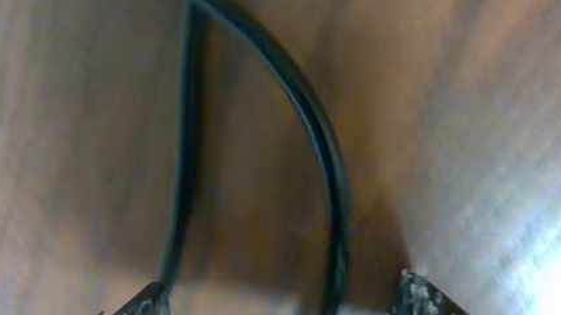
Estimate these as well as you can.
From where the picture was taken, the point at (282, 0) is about 92 mm away.
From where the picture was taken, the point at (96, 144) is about 108 mm away.
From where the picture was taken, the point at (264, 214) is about 102 mm away.
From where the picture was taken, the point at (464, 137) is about 89 mm away.
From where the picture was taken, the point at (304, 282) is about 103 mm away.
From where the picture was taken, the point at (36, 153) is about 113 mm away.
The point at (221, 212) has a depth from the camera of 104 mm.
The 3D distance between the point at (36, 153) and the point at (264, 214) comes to 64 mm.
